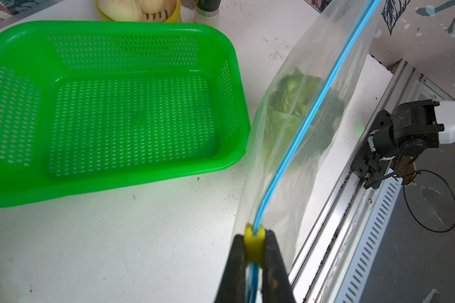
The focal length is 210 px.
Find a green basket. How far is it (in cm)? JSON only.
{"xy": [100, 105], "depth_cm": 41.0}
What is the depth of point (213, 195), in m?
0.399
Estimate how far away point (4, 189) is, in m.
0.268
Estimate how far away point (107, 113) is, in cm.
40.7
